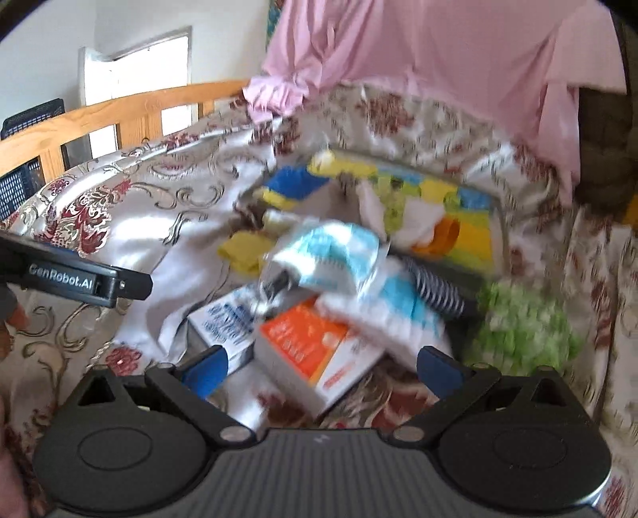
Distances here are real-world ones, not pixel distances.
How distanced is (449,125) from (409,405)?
64.0cm

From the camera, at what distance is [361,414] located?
20.6 cm

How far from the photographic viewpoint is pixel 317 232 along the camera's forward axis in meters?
0.224

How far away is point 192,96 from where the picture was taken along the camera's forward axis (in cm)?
59.1

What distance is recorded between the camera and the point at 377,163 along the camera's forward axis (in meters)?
0.539

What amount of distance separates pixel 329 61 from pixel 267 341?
1.003 metres

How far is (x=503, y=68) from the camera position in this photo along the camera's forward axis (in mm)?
660

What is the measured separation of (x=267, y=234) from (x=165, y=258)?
4.74 inches

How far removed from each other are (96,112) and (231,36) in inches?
41.14

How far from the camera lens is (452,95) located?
2.146 feet

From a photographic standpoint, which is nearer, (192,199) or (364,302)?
(364,302)

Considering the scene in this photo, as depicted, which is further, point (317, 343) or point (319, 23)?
point (319, 23)

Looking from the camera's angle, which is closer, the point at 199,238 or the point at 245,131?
the point at 199,238

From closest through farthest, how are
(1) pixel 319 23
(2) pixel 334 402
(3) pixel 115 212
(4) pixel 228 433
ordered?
(4) pixel 228 433, (2) pixel 334 402, (3) pixel 115 212, (1) pixel 319 23

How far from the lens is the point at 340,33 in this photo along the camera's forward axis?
31.25 inches

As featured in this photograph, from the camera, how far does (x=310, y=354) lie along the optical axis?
0.696 feet

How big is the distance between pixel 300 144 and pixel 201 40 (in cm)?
121.0

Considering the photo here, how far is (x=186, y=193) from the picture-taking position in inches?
14.35

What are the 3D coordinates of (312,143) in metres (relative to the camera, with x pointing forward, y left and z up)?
(0.567, 0.022, 0.276)

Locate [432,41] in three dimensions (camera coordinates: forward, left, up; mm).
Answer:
(707, -366, 790)

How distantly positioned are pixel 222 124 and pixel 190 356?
1.807ft

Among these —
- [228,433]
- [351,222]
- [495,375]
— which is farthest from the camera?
[351,222]

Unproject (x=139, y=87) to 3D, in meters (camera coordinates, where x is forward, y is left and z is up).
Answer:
(1.360, 1.200, 1.242)
